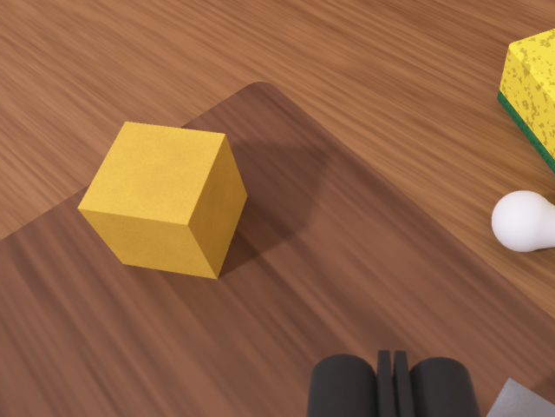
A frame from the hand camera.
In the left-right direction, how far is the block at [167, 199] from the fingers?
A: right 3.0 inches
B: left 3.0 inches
B: left 3.0 inches
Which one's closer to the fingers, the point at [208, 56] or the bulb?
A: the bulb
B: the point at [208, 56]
A: the bulb
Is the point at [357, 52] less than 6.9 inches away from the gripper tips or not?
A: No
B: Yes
A: No
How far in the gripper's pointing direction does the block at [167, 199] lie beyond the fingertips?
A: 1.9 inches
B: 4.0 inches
B: 4.0 inches
